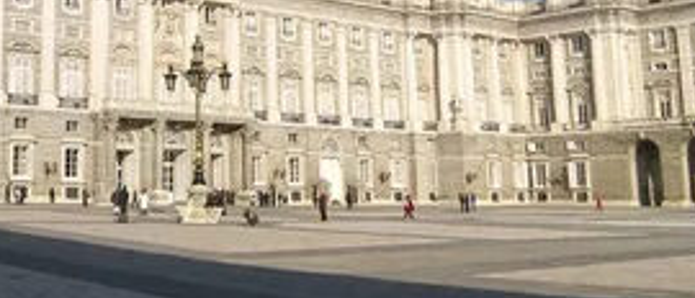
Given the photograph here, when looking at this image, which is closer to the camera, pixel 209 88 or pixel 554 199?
pixel 209 88

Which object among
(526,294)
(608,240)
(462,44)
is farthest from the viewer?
(462,44)

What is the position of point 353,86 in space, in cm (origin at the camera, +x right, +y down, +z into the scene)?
(45, -503, 7433)

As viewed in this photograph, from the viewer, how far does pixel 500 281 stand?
1393 centimetres

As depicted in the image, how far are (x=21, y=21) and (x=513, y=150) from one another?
42078 millimetres

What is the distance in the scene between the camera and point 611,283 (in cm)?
1366

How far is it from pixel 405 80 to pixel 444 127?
491 cm

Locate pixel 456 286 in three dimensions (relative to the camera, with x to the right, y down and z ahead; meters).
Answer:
(1.48, 1.88, 13.22)

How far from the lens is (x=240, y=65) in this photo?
218 feet

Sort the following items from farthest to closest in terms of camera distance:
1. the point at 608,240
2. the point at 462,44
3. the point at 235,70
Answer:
the point at 462,44 → the point at 235,70 → the point at 608,240

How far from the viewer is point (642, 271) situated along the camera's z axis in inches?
620

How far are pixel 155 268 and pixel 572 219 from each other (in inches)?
1093

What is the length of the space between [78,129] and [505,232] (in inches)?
1467

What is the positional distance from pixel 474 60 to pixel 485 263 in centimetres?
6361

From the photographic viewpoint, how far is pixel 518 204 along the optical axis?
77.0 meters

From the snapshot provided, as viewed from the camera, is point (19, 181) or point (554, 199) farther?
point (554, 199)

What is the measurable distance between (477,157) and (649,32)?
56.8 ft

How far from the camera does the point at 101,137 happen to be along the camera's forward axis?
58021 millimetres

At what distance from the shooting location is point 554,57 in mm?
79857

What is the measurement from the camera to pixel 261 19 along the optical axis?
68498 mm

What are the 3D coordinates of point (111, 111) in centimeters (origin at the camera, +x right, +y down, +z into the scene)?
(-1472, -231, 5750)

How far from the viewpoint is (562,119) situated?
7971 cm

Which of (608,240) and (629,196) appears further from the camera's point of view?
(629,196)
